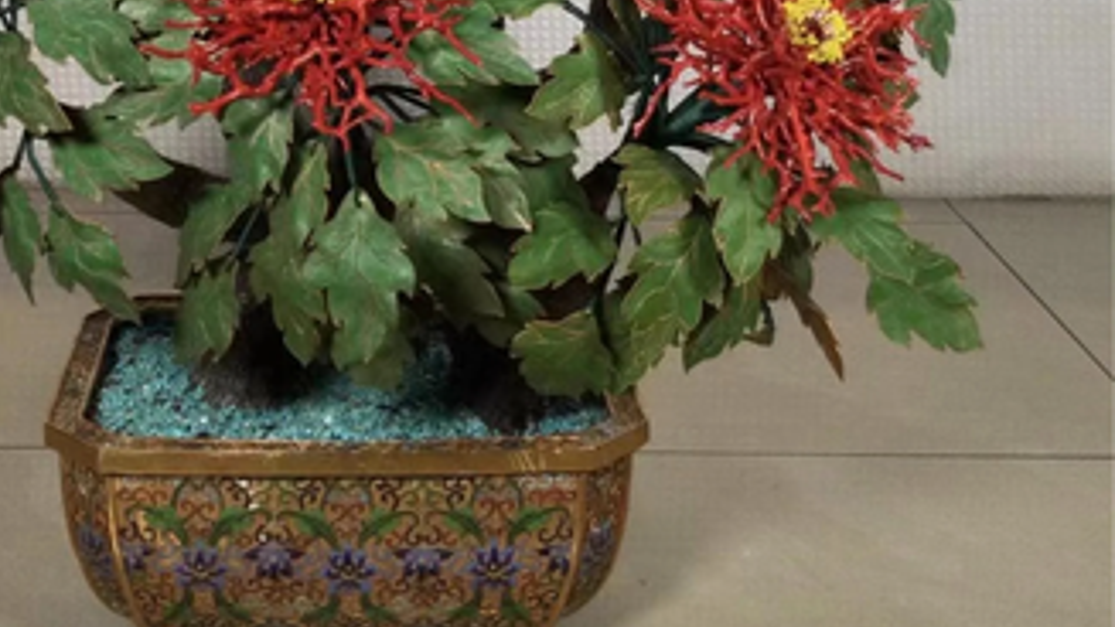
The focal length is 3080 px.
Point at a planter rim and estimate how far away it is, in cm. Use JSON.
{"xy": [311, 458], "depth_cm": 144.9}
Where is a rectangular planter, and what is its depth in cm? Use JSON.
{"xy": [339, 533], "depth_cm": 146.2}
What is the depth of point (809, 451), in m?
1.75
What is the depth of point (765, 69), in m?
1.31
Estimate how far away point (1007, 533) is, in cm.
166.3
